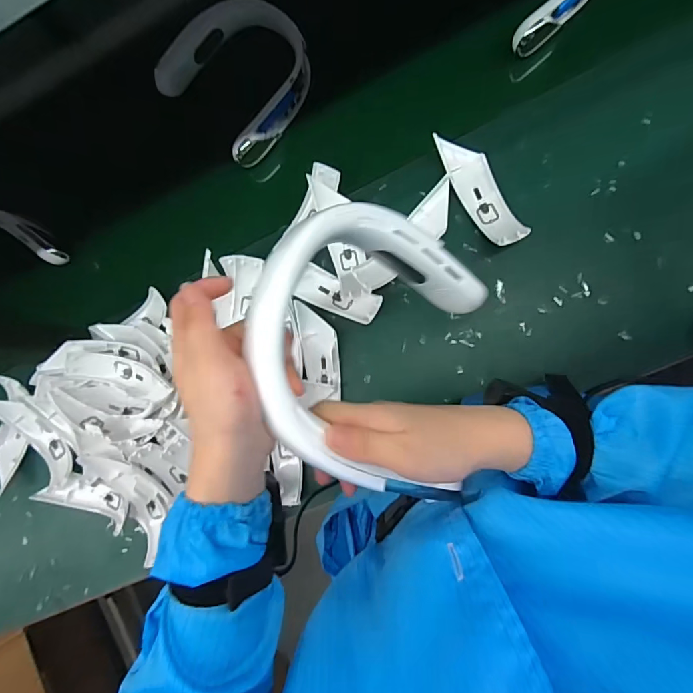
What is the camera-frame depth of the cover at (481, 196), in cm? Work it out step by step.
Opposite edges: (434, 132), (504, 246)
Physical size parallel to the image plane ~ 17.5 cm
Size in pixels = sqrt((504 - 434)**2 + (246 - 132)**2) = 134 px
Focal length ~ 420 px
Distance from the camera = focal length * physical size / size in pixels = 420 * 17.5 / 134 = 54.9 cm
